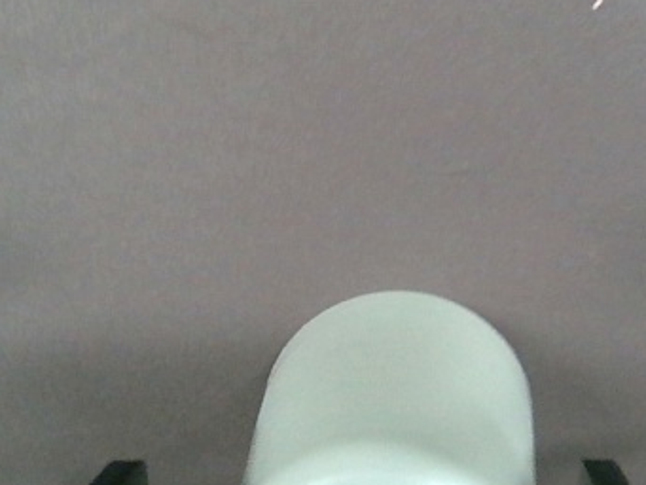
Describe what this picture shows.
A smooth, pale green rounded object, possibly a cup, is at the bottom of the view against a plain grey surface, with a dark gripper tip on either side.
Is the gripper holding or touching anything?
A pale rounded object is between the two dark fingertips, but no contact with it can be seen.
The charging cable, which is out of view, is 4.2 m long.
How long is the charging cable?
4.2 m
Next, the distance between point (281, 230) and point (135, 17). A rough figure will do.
Looks like 7 cm.
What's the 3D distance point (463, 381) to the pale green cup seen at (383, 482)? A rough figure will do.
I get 4 cm.
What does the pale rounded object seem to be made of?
It looks like smooth plastic, though the material can't be confirmed from the photo.
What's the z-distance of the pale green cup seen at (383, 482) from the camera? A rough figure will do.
Approximately 13 cm.
